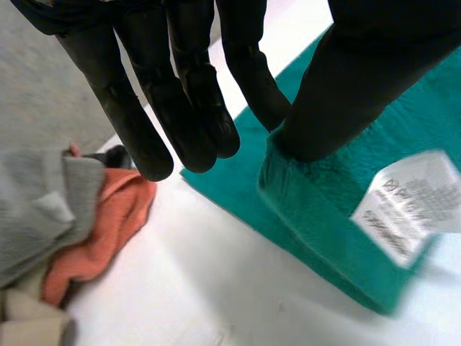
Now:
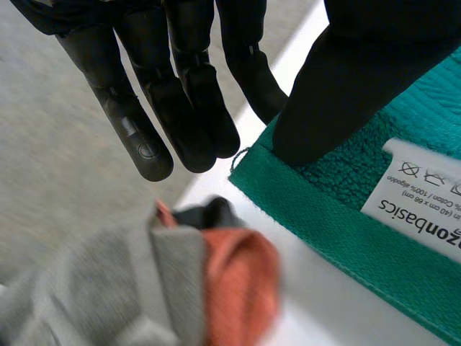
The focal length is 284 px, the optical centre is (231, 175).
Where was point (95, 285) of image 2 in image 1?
[13, 183]
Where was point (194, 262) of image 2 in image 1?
[93, 181]
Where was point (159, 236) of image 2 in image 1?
[69, 161]
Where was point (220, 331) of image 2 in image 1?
[103, 227]
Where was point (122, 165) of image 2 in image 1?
[41, 112]
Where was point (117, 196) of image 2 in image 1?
[31, 140]
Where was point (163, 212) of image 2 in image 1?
[75, 153]
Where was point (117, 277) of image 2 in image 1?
[31, 181]
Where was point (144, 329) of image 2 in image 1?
[52, 196]
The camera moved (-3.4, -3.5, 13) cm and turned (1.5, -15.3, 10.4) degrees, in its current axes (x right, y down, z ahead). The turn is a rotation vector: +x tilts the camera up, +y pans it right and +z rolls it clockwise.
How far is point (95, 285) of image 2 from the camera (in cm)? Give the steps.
In image 1: (13, 183)
Lens distortion: small
Corrected for the turn = (13, 183) rotated by (-1.5, 15.3, -10.4) degrees = (119, 216)
Disparity in y = 216 − 285 = -69 px
Pixels from centre = 216 − 175 = 41 px
Depth = (focal length × move down − pixels from centre × move ahead) / disparity = (284 × (-3.5) − 41 × 13) / (-69) = (-994 − 533) / (-69) = -1527 / (-69) = 22.1 cm
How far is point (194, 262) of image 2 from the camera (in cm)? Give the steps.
In image 1: (93, 181)
Lens distortion: small
Corrected for the turn = (93, 181) rotated by (-1.5, 15.3, -10.4) degrees = (181, 204)
Disparity in y = 204 − 262 = -58 px
Pixels from centre = 204 − 175 = 29 px
Depth = (focal length × move down − pixels from centre × move ahead) / disparity = (284 × (-3.5) − 29 × 13) / (-58) = (-994 − 377) / (-58) = -1371 / (-58) = 23.6 cm
